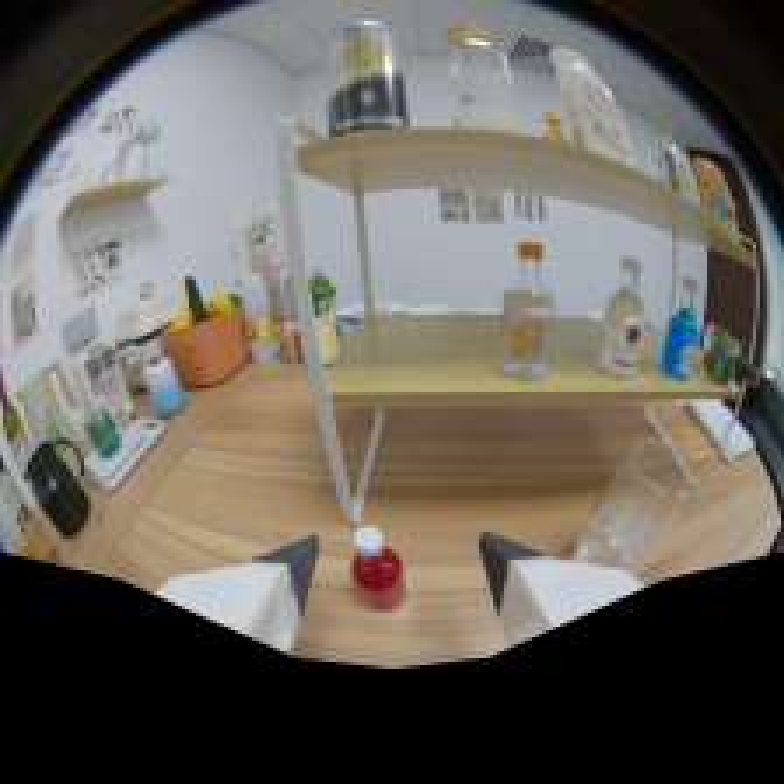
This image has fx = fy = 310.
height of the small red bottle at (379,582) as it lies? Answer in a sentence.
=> The small red bottle at (379,582) stands 9.8 centimeters high.
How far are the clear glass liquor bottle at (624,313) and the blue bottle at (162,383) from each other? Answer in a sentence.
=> Taking depth into account, the clear glass liquor bottle at (624,313) and the blue bottle at (162,383) are 69.6 centimeters apart.
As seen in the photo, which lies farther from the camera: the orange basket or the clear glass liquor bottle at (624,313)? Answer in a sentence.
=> Comparing the orange basket with the clear glass liquor bottle at (624,313), the object at greater depth is the orange basket.
